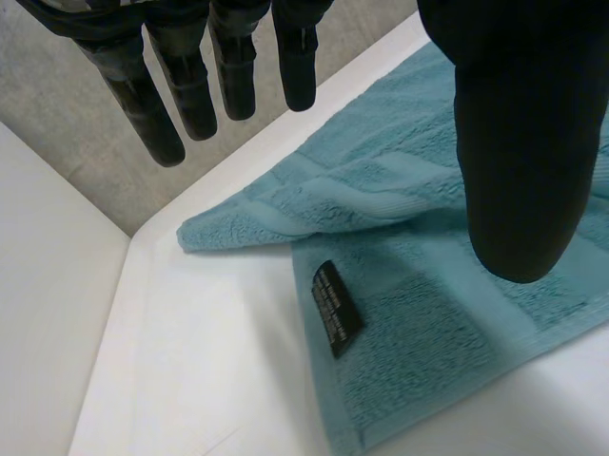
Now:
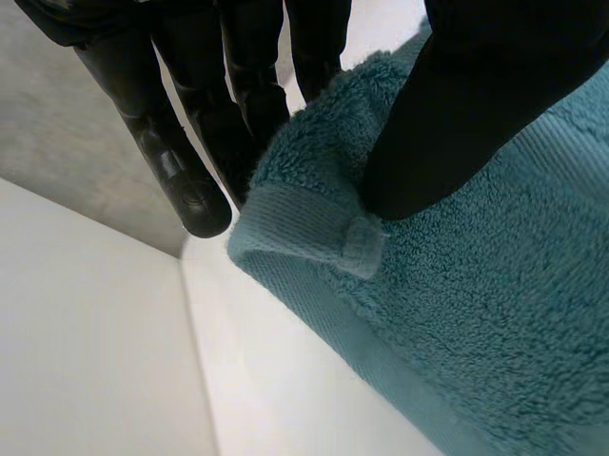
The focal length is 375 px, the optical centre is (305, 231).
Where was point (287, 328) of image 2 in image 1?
[180, 315]
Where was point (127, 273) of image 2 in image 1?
[73, 232]
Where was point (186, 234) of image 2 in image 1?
[147, 218]
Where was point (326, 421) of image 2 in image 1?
[170, 394]
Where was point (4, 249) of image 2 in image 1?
out of view
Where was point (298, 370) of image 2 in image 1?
[170, 351]
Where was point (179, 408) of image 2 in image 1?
[63, 360]
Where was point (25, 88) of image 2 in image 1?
[43, 46]
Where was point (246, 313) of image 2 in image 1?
[158, 297]
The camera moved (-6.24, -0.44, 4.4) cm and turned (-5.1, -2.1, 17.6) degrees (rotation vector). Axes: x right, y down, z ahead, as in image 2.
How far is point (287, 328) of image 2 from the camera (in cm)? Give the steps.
Same point in image 1: (180, 315)
Lens distortion: small
Without the rotation = (180, 315) rotated by (5.1, 2.1, -17.6) degrees = (222, 311)
Disparity in x = 222 - 287 = -65 px
Pixels from centre = 222 - 305 = -83 px
Depth = (focal length * move right - pixels from centre * move ahead) / disparity = (375 * (-6.24) - (-83) * 4.4) / (-65) = (-2340 - (-365.2)) / (-65) = -1974.8 / (-65) = 30.4 cm
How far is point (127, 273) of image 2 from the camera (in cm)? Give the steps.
Same point in image 1: (73, 232)
Lens distortion: small
Without the rotation = (73, 232) rotated by (5.1, 2.1, -17.6) degrees = (98, 266)
Disparity in x = 98 - 127 = -29 px
Pixels from centre = 98 - 305 = -207 px
Depth = (focal length * move right - pixels from centre * move ahead) / disparity = (375 * (-6.24) - (-207) * 4.4) / (-29) = (-2340 - (-910.8)) / (-29) = -1429.2 / (-29) = 49.3 cm
